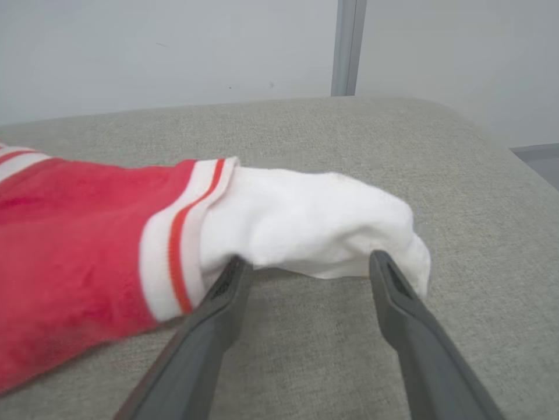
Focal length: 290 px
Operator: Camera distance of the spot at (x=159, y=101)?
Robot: 44.4 centimetres
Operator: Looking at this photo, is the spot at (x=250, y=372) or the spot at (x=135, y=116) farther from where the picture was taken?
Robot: the spot at (x=135, y=116)
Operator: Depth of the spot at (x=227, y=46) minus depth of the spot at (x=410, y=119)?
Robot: 10.6 centimetres
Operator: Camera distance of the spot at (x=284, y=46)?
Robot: 42.6 centimetres
